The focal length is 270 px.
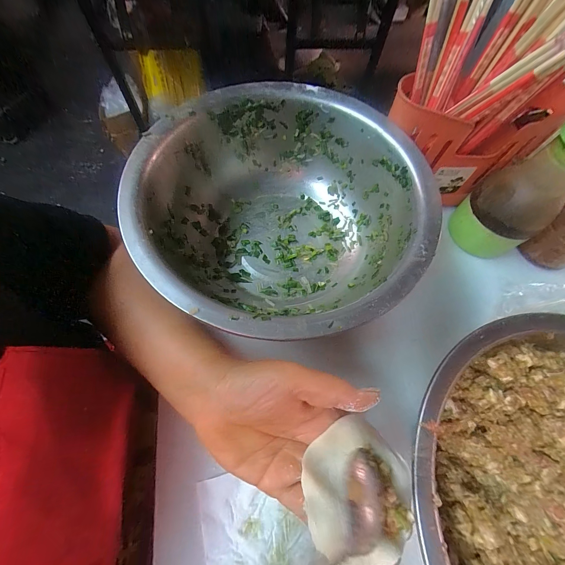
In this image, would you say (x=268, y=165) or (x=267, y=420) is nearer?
(x=267, y=420)

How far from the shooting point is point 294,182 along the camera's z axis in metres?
0.367

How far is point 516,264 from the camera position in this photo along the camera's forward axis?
1.104 ft

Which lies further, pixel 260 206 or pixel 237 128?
pixel 260 206

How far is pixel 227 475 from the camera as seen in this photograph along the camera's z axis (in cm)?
24.4

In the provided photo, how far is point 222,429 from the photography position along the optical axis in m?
0.182

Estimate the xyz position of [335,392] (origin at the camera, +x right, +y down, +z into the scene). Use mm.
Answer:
(34, 71, 172)

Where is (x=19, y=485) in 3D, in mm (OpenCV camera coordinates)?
(-160, 123, 163)

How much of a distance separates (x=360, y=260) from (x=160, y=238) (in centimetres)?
21.9

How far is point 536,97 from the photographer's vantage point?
24.5cm

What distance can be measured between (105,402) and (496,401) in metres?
0.322

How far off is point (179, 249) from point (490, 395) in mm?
315

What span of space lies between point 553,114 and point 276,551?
0.469 m

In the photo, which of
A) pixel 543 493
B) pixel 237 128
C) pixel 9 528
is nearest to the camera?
pixel 9 528

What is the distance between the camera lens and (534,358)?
0.758 feet

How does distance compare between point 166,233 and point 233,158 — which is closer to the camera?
point 166,233

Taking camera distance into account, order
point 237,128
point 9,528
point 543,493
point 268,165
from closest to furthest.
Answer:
1. point 9,528
2. point 543,493
3. point 237,128
4. point 268,165

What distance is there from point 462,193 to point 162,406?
1.387 feet

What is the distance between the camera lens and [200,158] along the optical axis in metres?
0.309

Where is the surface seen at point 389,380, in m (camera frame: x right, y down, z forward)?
(0.116, 0.106, 0.290)

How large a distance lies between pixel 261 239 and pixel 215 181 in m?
0.091

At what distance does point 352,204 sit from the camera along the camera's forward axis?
344 mm

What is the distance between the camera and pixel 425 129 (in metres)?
0.271
